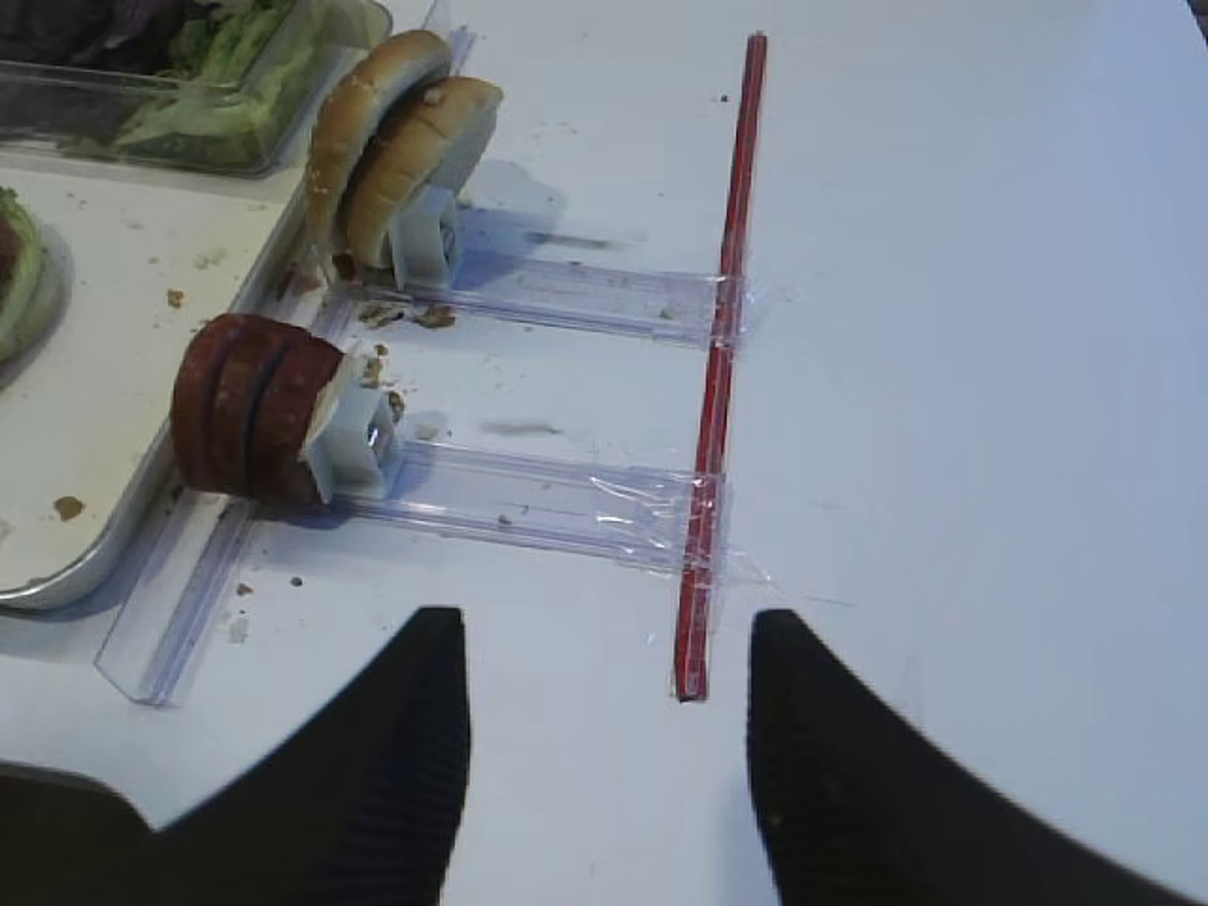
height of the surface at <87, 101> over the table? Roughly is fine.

Roughly 1 inch.

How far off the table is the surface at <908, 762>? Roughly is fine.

Roughly 8 inches.

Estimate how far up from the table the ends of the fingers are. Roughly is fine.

Roughly 7 inches.

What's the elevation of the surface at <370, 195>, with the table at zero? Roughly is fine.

Roughly 3 inches.

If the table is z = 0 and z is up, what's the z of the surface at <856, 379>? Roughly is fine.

Roughly 0 inches.

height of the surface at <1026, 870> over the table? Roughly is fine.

Roughly 9 inches.

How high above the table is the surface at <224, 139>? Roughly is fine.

Roughly 1 inch.

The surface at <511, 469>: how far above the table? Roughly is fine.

Roughly 0 inches.

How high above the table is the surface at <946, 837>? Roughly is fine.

Roughly 8 inches.

